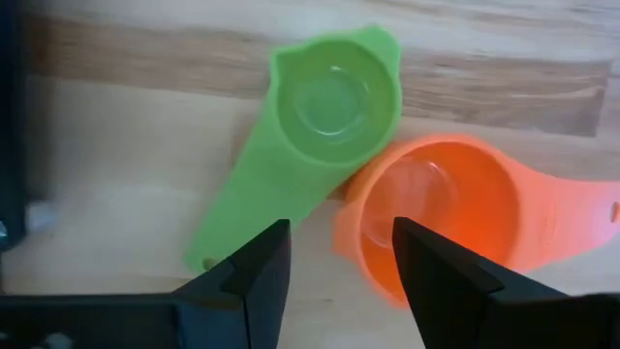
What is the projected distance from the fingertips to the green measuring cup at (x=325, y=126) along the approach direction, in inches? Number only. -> 2.1
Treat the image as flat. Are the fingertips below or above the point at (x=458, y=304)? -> above
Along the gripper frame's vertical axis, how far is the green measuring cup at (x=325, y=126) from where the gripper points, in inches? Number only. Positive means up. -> 1.1
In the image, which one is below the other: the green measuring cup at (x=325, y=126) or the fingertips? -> the fingertips
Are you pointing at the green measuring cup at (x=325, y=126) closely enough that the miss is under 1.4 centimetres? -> no
